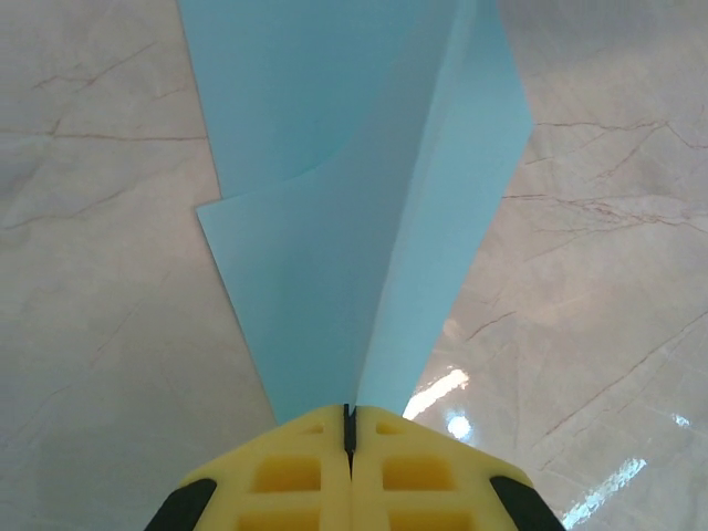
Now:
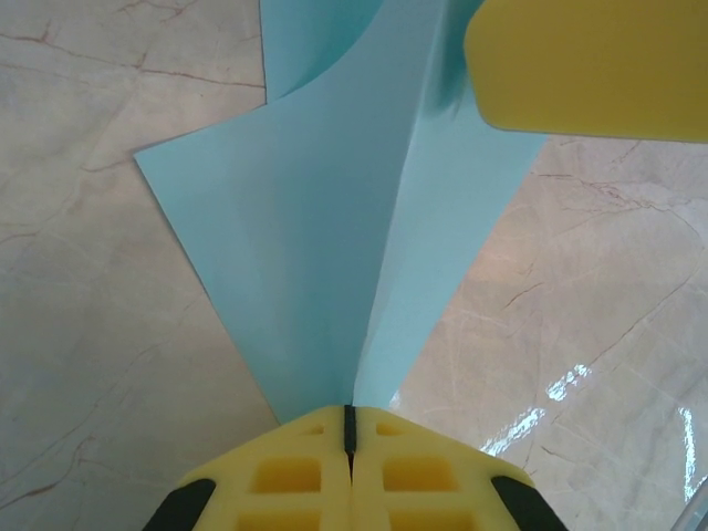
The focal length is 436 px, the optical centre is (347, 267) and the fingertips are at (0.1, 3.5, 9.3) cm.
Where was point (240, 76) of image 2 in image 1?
[152, 132]
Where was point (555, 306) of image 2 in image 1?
[535, 337]
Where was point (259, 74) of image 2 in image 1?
[171, 127]
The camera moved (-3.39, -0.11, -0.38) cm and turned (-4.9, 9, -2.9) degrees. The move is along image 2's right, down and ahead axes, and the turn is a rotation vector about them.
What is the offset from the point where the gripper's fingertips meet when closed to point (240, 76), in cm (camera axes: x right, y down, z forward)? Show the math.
Match in image 1: (152, 132)
Lens distortion: small
Without the rotation = (152, 132) rotated by (4.9, -9, 2.9) degrees = (63, 62)
Parallax in x = 63 - 240 = -177 px
Pixels from centre = 63 - 347 = -284 px
Depth = (focal length * move right - pixels from centre * move ahead) / parallax = (436 * (-3.39) - (-284) * (-0.38)) / (-177) = (-1478.04 - 107.92) / (-177) = -1585.96 / (-177) = 9.0 cm
Right of the camera = (x - centre x) * depth / focal length = (240 - 347) * 9.0 / 436 = -2.2 cm
Down from the camera = (y - centre y) * depth / focal length = (76 - 267) * 9.0 / 436 = -3.9 cm
From the fingertips = (right, down, depth) - fingertips = (-2.2, -3.9, 9.0) - (0.1, 3.5, 9.3) = (-2.3, -7.4, -0.3) cm
Between the fingers? no
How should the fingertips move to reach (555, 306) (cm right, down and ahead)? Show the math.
Match in image 1: (535, 337)
Lens distortion: small
Without the rotation = (535, 337) rotated by (4.9, -9, 2.9) degrees = (454, 304)
Parallax in x = 454 - 555 = -101 px
Pixels from centre = 454 - 347 = 107 px
Depth = (focal length * move right - pixels from centre * move ahead) / parallax = (436 * (-3.39) - 107 * (-0.38)) / (-101) = (-1478.04 - (-40.66)) / (-101) = -1437.38 / (-101) = 14.2 cm
Right of the camera = (x - centre x) * depth / focal length = (555 - 347) * 14.2 / 436 = 6.8 cm
Down from the camera = (y - centre y) * depth / focal length = (306 - 267) * 14.2 / 436 = 1.3 cm
From the fingertips = (right, down, depth) - fingertips = (6.8, 1.3, 14.2) - (0.1, 3.5, 9.3) = (6.7, -2.2, 4.9) cm
Between the fingers? no
